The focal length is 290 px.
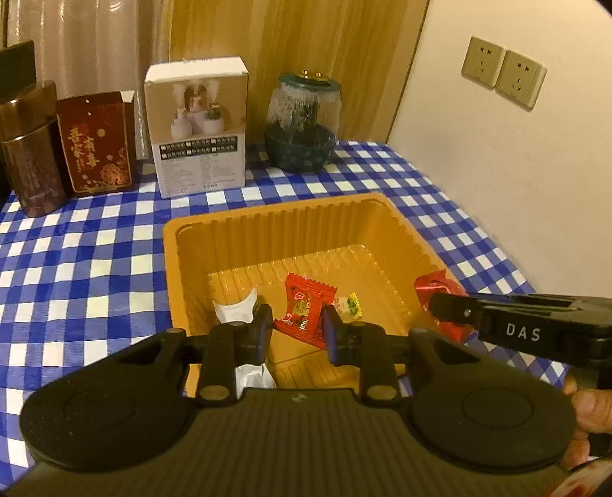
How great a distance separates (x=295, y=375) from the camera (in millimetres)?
241

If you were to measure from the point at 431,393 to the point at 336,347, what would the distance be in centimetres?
4.5

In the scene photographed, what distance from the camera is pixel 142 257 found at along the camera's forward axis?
12.16 inches

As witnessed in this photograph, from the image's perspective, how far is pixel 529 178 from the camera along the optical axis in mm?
353

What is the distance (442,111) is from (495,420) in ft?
1.999

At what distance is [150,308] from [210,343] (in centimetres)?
22.3

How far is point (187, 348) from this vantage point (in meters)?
0.090

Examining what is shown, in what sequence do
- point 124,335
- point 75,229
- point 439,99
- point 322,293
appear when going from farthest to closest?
point 439,99, point 75,229, point 124,335, point 322,293

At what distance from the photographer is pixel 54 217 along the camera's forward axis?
1.037 feet

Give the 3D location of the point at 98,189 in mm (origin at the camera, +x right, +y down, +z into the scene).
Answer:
(-314, -82, 361)

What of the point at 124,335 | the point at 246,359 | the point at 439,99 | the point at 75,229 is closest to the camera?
the point at 246,359

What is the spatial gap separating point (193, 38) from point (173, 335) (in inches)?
18.08

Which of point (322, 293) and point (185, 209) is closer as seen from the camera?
point (322, 293)

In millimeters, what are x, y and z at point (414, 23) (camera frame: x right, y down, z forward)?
(252, -475, 445)

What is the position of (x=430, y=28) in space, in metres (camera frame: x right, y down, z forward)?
(0.290, -0.466, 0.443)

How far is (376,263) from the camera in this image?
359 mm

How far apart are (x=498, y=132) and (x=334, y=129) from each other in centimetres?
30.5

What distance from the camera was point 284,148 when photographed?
1.467 feet

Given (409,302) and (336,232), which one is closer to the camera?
(409,302)

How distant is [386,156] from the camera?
0.608 m

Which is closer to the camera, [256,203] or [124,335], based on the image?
[124,335]

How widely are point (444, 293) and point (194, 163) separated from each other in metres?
0.349

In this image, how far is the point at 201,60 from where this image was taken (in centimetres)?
33.0
